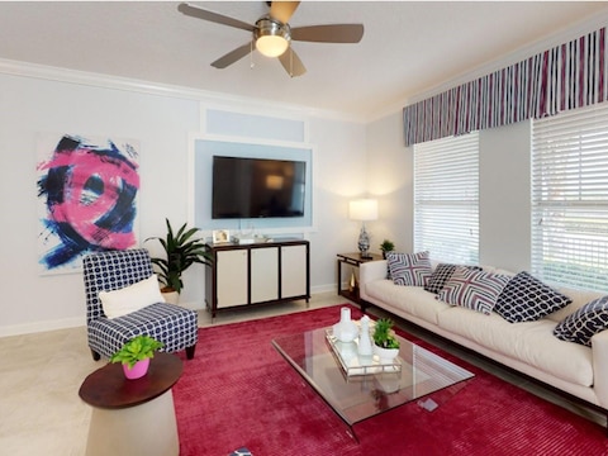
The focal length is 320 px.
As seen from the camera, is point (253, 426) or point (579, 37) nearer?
point (253, 426)

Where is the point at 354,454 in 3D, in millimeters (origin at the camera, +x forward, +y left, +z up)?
(1752, -257, -1207)

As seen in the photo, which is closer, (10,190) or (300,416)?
(300,416)

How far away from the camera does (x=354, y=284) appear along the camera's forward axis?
15.2ft

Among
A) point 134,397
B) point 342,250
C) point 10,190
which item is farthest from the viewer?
point 342,250

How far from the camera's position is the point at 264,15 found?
237 centimetres

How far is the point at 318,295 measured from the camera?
4.78m

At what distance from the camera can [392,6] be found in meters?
2.38

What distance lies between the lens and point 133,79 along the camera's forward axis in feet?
11.4

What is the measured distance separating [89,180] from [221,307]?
2.00m

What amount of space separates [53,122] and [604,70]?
490 centimetres

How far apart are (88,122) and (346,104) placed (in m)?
3.21

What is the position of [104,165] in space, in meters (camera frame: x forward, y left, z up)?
(3.43, 2.22, 0.69)

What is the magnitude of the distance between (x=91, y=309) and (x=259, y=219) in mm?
2258

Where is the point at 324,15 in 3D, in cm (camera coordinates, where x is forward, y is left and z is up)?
(245, -14, 159)

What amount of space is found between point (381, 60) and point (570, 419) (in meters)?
3.15

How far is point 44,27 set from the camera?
7.98ft

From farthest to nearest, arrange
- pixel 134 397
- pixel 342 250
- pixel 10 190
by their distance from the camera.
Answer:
pixel 342 250, pixel 10 190, pixel 134 397

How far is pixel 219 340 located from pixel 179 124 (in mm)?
2560

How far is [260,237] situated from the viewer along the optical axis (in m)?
4.24

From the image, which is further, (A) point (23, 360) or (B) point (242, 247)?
(B) point (242, 247)

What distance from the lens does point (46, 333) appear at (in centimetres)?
317

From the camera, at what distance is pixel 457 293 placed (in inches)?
117
